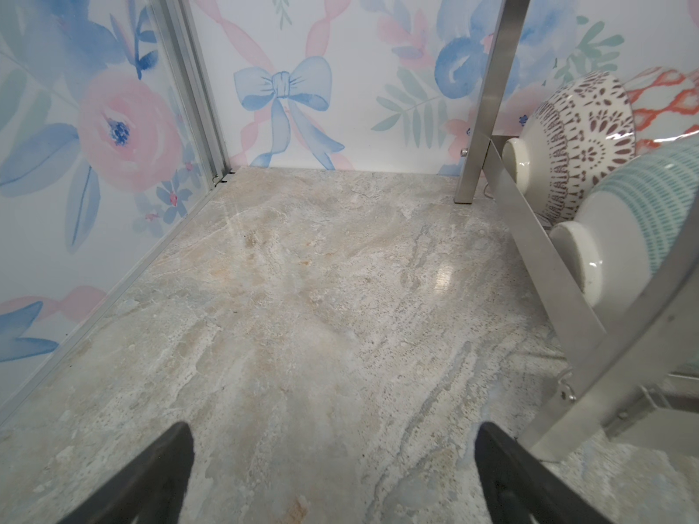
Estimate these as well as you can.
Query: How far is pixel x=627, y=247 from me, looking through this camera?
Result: 14.3 cm
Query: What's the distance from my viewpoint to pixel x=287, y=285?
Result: 26.3 cm
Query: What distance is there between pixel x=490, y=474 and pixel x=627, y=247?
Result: 12.3 cm
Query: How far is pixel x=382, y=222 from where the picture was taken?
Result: 33.5 cm
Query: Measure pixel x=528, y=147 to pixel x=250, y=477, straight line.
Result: 28.7 cm
